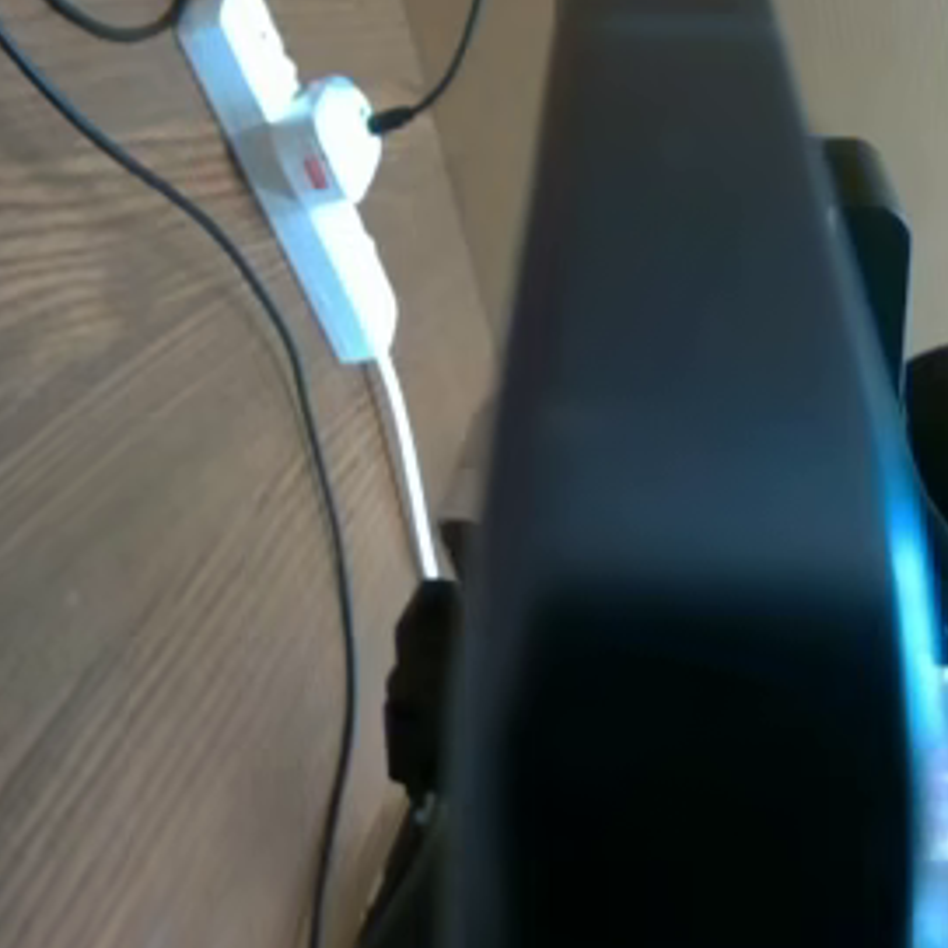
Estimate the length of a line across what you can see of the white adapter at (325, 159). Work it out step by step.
True span ≈ 6.3 cm
Endpoints: (256, 195), (371, 137)
Apparent span = √((371 − 256)² + (195 − 137)²) = 129 px
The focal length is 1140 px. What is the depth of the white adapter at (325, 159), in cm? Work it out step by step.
Distance = focal length × true span / apparent span = 1140 × 6.3 / 129 = 55.7 cm
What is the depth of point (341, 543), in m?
0.575
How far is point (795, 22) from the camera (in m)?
0.864
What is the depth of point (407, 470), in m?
0.678
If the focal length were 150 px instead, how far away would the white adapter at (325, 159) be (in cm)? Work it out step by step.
Distance = focal length × true span / apparent span = 150 × 6.3 / 129 = 7.3 cm
